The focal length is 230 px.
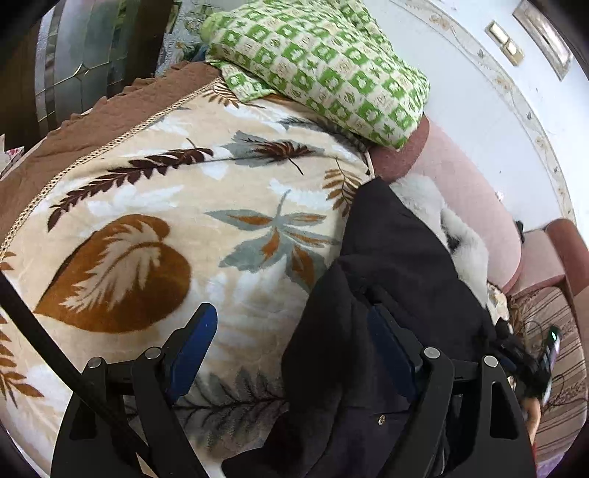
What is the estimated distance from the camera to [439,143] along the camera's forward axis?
458 millimetres

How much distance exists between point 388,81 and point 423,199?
24.0 centimetres

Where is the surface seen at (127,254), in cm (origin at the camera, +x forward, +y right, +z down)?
(14.8, -13.4, 0.7)

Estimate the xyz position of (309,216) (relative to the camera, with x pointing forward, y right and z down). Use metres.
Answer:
(0.309, 0.021, -0.040)

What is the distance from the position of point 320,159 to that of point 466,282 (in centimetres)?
38.0

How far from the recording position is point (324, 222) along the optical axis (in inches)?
12.57

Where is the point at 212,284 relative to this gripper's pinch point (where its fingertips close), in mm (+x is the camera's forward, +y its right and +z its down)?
(61, -71, 0)

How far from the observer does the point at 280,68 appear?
1.118 ft

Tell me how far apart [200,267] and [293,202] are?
16.5 centimetres

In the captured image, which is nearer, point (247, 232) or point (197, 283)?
point (197, 283)

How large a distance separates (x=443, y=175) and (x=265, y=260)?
1.660 feet

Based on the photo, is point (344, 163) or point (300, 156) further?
point (344, 163)

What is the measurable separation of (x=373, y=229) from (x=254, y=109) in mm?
324

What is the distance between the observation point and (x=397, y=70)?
1.042ft

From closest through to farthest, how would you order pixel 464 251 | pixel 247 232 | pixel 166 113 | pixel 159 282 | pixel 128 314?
pixel 128 314 < pixel 159 282 < pixel 247 232 < pixel 166 113 < pixel 464 251

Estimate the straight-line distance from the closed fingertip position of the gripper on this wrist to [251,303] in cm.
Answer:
8.3

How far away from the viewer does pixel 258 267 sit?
22.7 centimetres

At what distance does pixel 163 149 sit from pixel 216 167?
0.275ft

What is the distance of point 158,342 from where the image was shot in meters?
0.14

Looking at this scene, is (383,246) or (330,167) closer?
(383,246)

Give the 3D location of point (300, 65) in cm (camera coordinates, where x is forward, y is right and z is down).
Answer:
(32.7, 1.4, -33.9)

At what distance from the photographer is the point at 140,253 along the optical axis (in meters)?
0.15

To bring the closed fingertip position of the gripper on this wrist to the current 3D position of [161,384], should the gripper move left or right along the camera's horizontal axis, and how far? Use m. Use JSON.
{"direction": "left", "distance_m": 0.044}

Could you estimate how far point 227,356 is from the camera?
165 mm

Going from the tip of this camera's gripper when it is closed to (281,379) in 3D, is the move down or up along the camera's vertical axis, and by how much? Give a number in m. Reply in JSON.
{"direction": "down", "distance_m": 0.084}

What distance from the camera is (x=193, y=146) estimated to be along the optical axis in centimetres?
28.1

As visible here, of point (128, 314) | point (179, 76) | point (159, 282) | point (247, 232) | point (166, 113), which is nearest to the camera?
point (128, 314)
